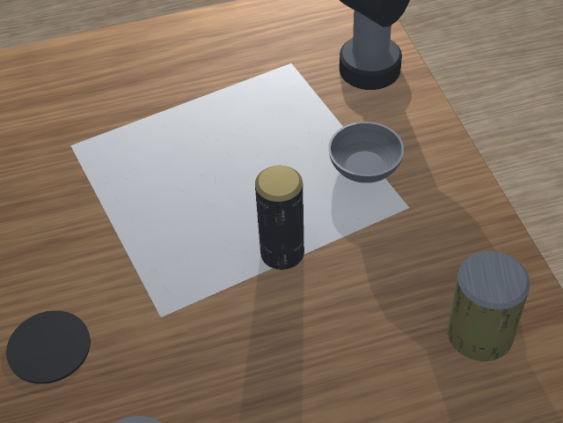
the bowl at x=366, y=152/the can at x=487, y=305 farther from lens: The bowl.
real distance the can at x=487, y=305 to the coaster at x=48, y=347: 487 millimetres.
camera depth of the coaster at x=48, y=347: 1032 millimetres.
far object the spot at x=390, y=67 vs the spot at x=70, y=383: The spot at x=390, y=67.
the spot at x=427, y=85 to the bowl at x=366, y=152 dist: 163 millimetres.
